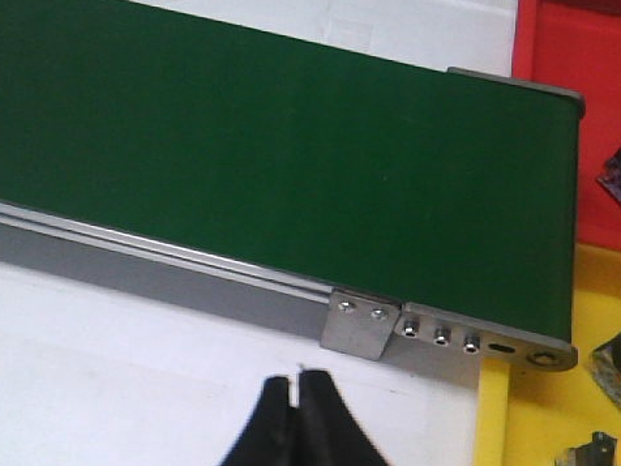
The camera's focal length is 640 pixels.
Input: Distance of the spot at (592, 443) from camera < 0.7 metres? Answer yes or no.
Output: Yes
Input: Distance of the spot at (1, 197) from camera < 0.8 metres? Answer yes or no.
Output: Yes
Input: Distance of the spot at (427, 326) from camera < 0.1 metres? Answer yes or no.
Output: No
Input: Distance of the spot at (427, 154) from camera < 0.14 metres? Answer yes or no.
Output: No
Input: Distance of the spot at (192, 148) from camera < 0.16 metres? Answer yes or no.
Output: No
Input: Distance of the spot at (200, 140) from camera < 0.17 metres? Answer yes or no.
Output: No
